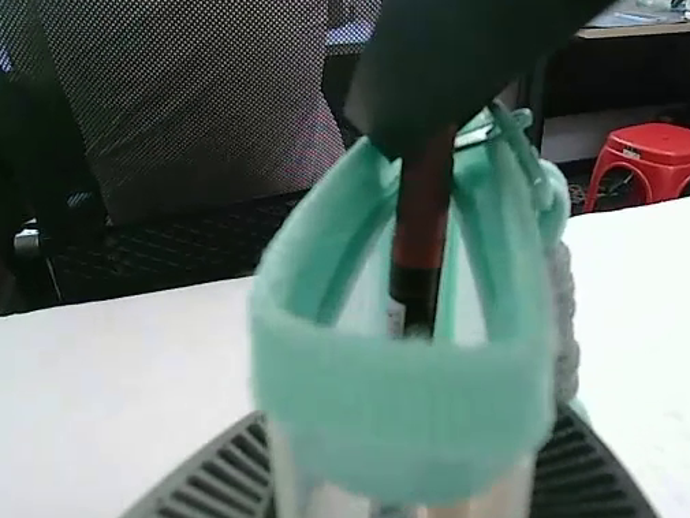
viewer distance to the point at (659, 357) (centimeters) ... 37.2
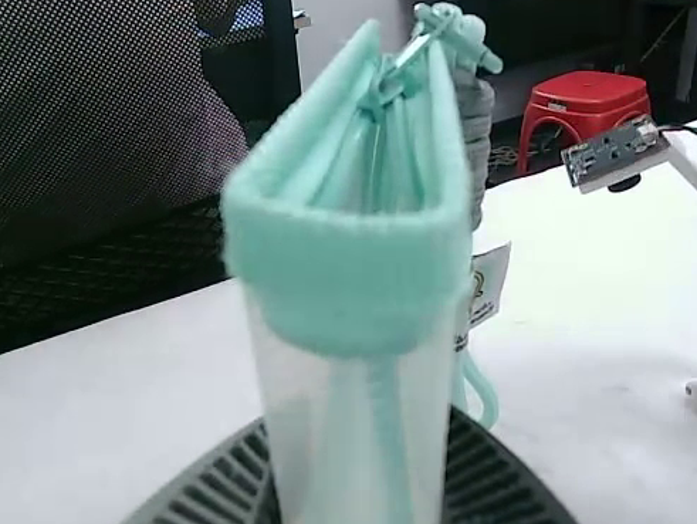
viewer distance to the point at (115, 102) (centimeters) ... 61.1
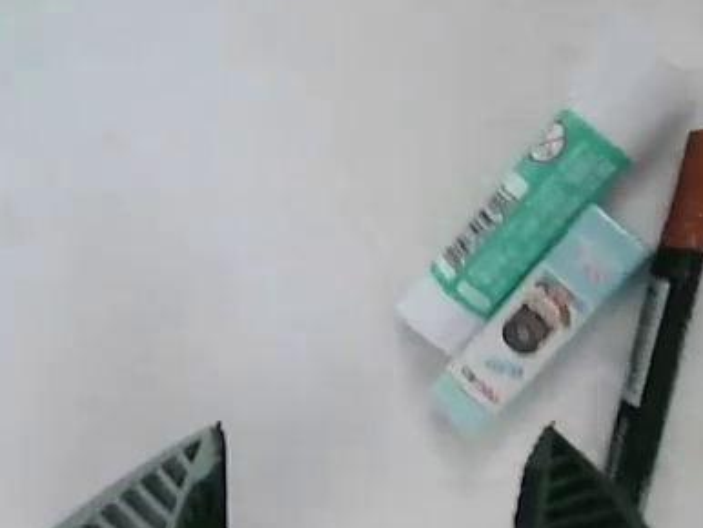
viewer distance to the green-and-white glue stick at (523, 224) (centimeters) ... 22.8
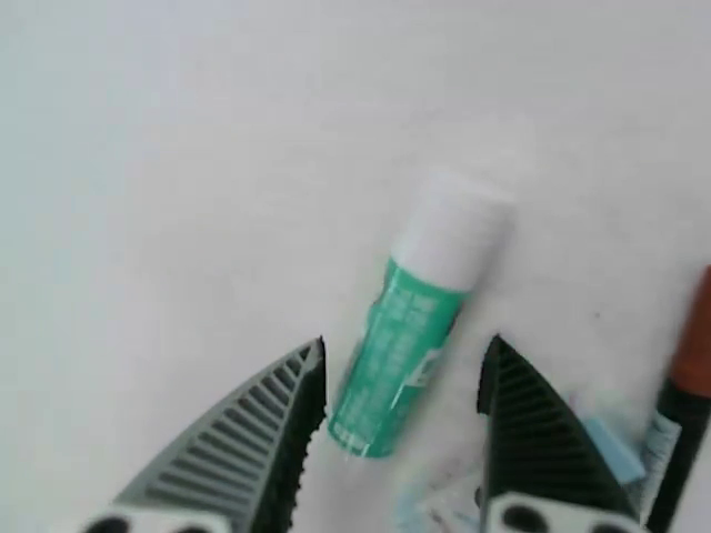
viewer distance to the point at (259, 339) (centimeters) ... 17.3
